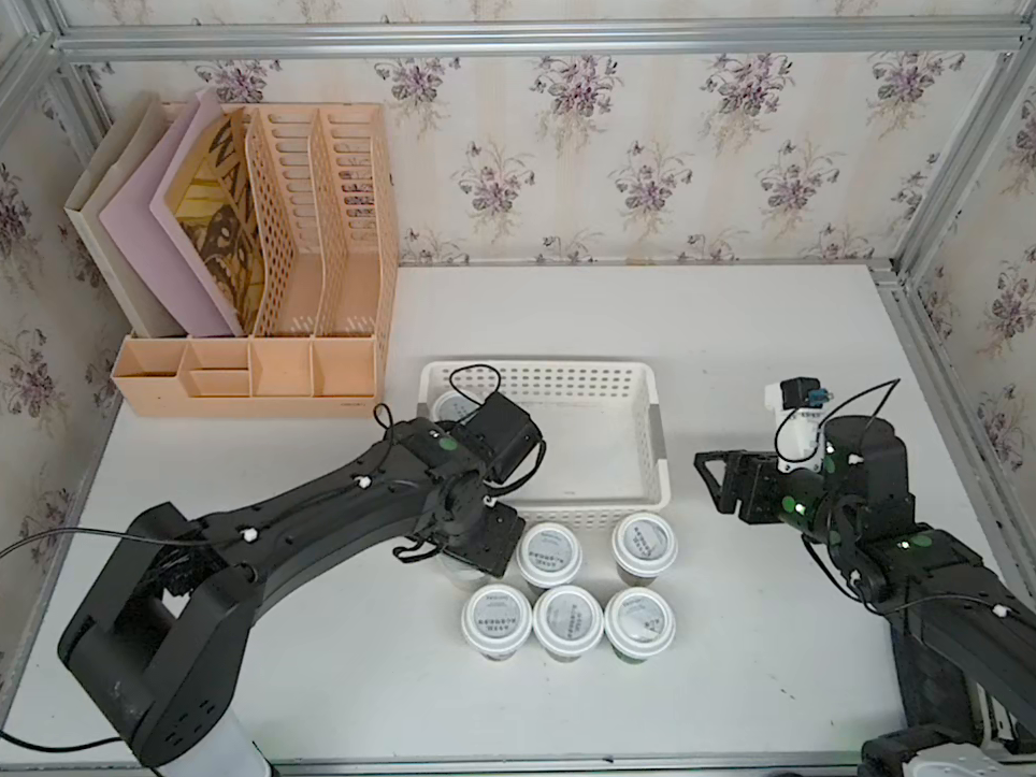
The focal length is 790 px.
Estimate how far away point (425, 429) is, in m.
0.645
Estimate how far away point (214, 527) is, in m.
0.484
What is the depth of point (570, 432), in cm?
103.4
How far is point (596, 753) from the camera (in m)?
0.799
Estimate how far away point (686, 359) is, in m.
1.132
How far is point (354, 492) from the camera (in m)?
0.554
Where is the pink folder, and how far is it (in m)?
(169, 264), 0.935 m
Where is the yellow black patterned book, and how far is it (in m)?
(233, 259), 1.036 m
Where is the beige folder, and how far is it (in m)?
(138, 299), 0.963 m
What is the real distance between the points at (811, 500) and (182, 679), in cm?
55.2
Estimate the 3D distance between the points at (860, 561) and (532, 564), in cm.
33.6
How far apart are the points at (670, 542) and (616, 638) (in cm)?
12.3
